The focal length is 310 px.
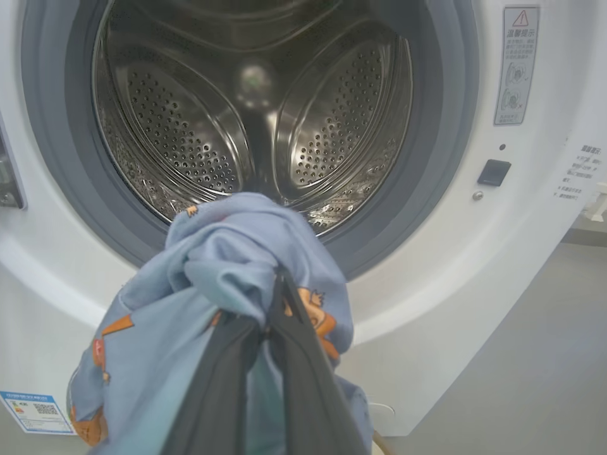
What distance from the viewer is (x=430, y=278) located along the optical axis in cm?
32.3

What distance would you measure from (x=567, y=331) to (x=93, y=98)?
1.075 m

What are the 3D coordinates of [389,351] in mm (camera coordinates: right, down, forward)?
(97, 141, 363)

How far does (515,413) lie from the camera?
58.8 cm

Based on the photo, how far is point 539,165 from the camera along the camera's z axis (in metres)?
0.262

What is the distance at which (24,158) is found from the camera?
19.9 centimetres

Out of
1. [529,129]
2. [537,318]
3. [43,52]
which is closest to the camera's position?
[43,52]

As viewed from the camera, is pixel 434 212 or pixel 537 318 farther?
pixel 537 318

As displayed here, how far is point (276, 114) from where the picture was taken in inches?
19.42

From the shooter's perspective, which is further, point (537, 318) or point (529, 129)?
point (537, 318)

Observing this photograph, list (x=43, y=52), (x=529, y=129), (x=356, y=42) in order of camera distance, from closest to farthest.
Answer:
(x=43, y=52) < (x=529, y=129) < (x=356, y=42)

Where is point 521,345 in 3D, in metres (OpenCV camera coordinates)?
(0.496, 0.271, 0.740)

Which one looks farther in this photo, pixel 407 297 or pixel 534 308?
pixel 534 308

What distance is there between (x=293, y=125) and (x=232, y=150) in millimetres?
109

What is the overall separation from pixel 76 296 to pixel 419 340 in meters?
0.357

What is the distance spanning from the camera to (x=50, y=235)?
235 millimetres

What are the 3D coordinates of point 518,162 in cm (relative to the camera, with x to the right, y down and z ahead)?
(17.7, -5.4, 26.6)

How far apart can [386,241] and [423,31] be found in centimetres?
16.9

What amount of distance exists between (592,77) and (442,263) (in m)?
0.184

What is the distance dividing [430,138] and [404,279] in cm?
14.4

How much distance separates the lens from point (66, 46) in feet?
0.556

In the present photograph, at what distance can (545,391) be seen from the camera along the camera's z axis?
0.643 metres

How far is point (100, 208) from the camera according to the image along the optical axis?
9.13 inches
